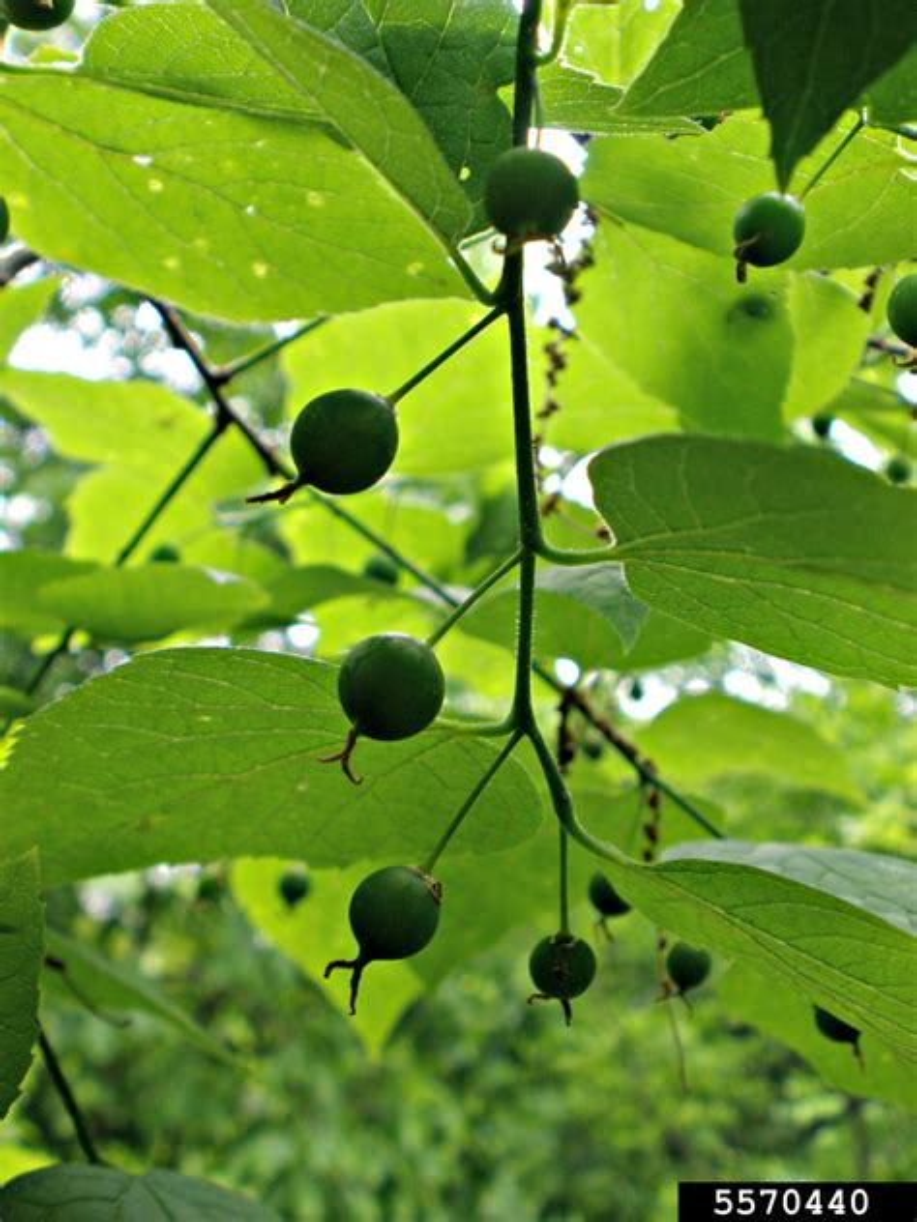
What's the distance from my viewpoint to the spot at pixel (602, 113)?
A) 89 millimeters
B) 168 millimeters
C) 47 millimeters
D) 316 millimeters
B

When you look at this picture and think about how far things are from the camera, which would you say is nearer, the unripe fruit at (389, 919) or the thin twig at (68, 1101)?
A) the unripe fruit
B) the thin twig
A

Find the depth of the round green fruit at (345, 441).
A) 152 millimeters
B) 104 millimeters
A

When you look at this picture and think about how far things are from the camera, which would you say is nearer, the fruit stem at (469, 803) or the spot at pixel (509, 213)?
A) the fruit stem at (469, 803)
B) the spot at pixel (509, 213)
B

Taking 100 millimeters as the threshold, is the spot at pixel (385, 281) beyond it from the camera?
A) Yes
B) No
A

